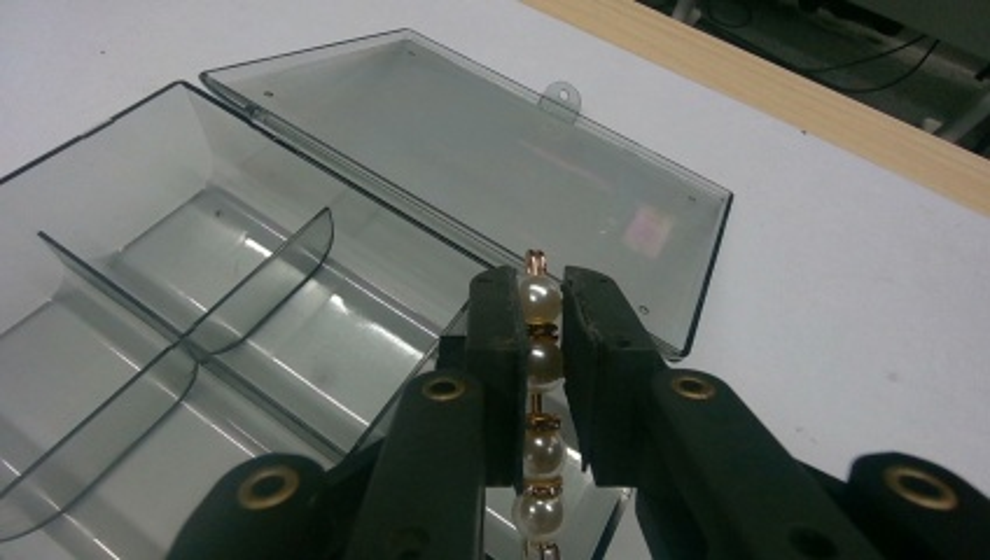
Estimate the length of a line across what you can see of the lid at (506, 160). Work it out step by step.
Real size ≈ 21.8 cm
Endpoints: (305, 51), (708, 271)
Size in pixels = sqrt((708 - 305)^2 + (271 - 51)^2) = 459 px
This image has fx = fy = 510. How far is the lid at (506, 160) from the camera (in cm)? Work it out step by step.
Depth = focal length * real size / size in pixels = 510 * 21.8 / 459 = 24.2 cm
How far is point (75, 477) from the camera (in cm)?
13.7
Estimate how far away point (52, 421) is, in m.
0.146
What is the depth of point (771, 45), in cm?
163.1
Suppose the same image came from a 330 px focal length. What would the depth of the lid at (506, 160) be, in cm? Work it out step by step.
Depth = focal length * real size / size in pixels = 330 * 21.8 / 459 = 15.7 cm
